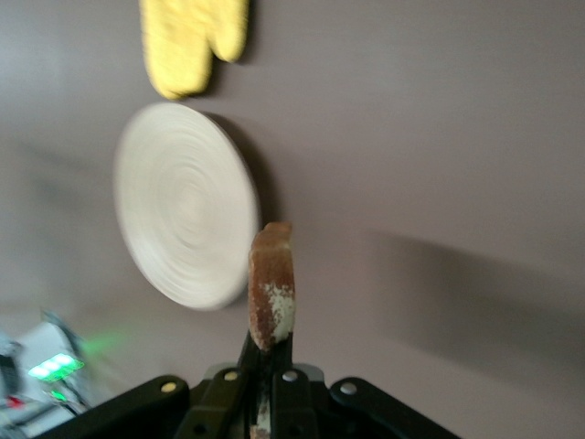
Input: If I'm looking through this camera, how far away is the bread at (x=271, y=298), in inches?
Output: 5.5 in.
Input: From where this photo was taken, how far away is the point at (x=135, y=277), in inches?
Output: 27.0 in.
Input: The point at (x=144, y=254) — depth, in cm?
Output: 59.3 cm.
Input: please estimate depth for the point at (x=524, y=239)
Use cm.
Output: 31.9 cm.
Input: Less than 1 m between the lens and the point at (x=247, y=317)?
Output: Yes.
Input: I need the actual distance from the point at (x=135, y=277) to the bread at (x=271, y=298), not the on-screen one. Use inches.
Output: 24.8 in.
